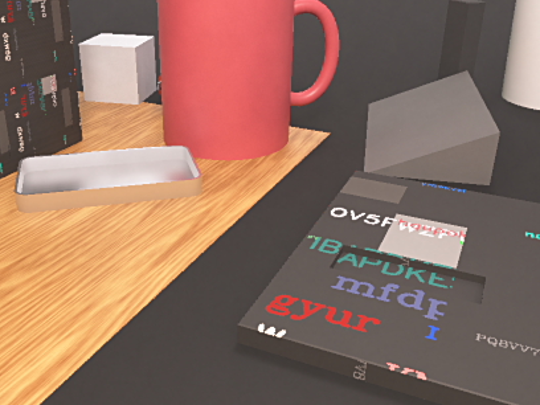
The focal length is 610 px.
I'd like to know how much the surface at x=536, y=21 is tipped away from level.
88 degrees
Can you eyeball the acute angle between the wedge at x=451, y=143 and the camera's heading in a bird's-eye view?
9 degrees
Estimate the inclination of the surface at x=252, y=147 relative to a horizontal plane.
90 degrees
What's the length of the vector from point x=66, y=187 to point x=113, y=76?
17.5 cm
